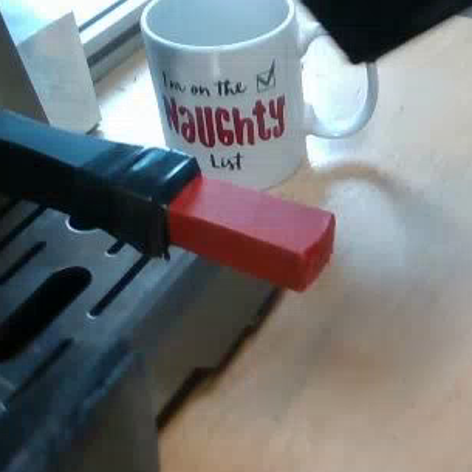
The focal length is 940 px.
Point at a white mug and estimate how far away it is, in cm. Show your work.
Position in the image: (223, 101)
Edges: (151, 3), (305, 134)
Size in the image = sqrt((305 - 151)^2 + (134 - 3)^2) = 202 px
Actual size: about 10.9 cm
Distance = focal length * actual size / size in the image = 940 * 10.9 / 202 = 50.7 cm
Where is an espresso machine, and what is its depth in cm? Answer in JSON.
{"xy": [31, 344], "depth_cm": 36.2}
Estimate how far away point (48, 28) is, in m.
0.518
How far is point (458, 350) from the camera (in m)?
0.429
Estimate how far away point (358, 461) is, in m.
0.382
